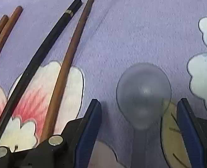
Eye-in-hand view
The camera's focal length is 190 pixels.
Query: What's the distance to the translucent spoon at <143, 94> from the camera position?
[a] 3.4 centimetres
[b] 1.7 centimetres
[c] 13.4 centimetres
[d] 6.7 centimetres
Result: c
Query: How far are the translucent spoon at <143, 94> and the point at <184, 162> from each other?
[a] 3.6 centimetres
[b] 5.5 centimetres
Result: b
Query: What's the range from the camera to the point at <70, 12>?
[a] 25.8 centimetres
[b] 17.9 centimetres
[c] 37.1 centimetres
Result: b
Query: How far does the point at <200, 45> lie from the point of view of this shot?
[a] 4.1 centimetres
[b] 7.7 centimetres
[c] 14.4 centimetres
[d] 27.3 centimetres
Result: c
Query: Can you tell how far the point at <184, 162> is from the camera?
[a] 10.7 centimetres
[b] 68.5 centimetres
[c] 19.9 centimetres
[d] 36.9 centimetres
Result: a
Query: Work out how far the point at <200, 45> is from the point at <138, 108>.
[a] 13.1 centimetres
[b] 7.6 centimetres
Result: b
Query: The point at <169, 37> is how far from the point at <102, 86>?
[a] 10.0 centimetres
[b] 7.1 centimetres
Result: b
